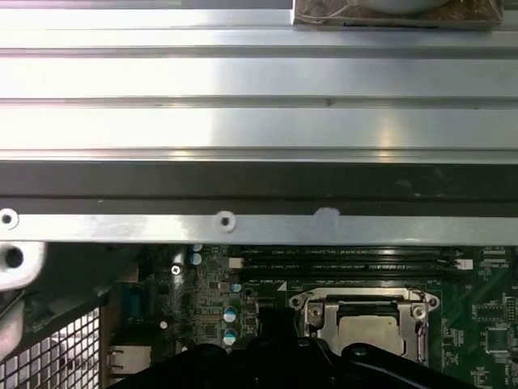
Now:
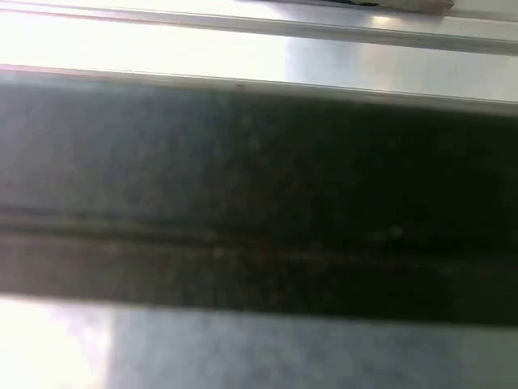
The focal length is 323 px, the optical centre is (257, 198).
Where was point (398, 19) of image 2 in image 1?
[456, 36]
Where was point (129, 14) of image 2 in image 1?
[243, 49]
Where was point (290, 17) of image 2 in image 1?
[369, 42]
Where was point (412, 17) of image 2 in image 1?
[467, 34]
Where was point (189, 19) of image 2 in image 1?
[291, 50]
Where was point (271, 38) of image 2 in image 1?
[356, 60]
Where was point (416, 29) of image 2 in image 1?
[470, 44]
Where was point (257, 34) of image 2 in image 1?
[345, 58]
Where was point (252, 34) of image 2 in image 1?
[341, 58]
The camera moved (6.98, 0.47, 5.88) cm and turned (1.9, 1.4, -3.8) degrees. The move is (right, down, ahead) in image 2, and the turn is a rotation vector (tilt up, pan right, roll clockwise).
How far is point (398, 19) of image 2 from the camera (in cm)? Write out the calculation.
Match in image 1: (456, 36)
Lens distortion: small
Corrected for the turn = (456, 36) rotated by (-1.9, -1.4, 3.8) degrees = (452, 64)
Parallax in x = 452 - 398 = 54 px
Pixels from centre = 452 - 257 = 195 px
Depth = (focal length * move right - pixels from centre * move ahead) / parallax = (323 * 6.98 - 195 * 5.88) / 54 = (2254.54 - 1146.6) / 54 = 1107.94 / 54 = 20.5 cm
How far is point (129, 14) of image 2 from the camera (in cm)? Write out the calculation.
Match in image 1: (243, 49)
Lens distortion: small
Corrected for the turn = (243, 49) rotated by (-1.9, -1.4, 3.8) degrees = (245, 61)
Parallax in x = 245 - 129 = 116 px
Pixels from centre = 245 - 257 = -12 px
Depth = (focal length * move right - pixels from centre * move ahead) / parallax = (323 * 6.98 - (-12) * 5.88) / 116 = (2254.54 - (-70.56)) / 116 = 2325.1 / 116 = 20.0 cm
